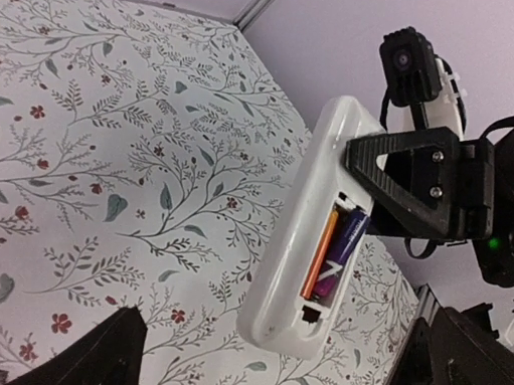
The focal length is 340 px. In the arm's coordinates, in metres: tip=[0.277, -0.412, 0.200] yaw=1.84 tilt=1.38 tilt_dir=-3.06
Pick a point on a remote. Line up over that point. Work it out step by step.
Remote: at (294, 222)
Going straight down, the gripper lands at: (88, 378)
Error right in the image ≈ 0.013 m
Error up in the image ≈ 0.057 m
Image right, in the arm's axes = (cos(yaw), sin(yaw)) = (cos(1.84), sin(1.84)) = (-0.266, 0.964)
Image up, in the arm's axes = (-sin(yaw), cos(yaw)) = (-0.964, -0.266)
Move = error right × image right + error up × image up = 0.013 × (-0.266, 0.964) + 0.057 × (-0.964, -0.266) = (-0.058, -0.003) m
New position = tip + move = (0.277, -0.412) + (-0.058, -0.003) = (0.219, -0.415) m
Distance to move = √((-0.058)² + (-0.003)²) = 0.058 m
Lined up before moving (within 0.02 m)? 0.058 ≥ 0.02, so no
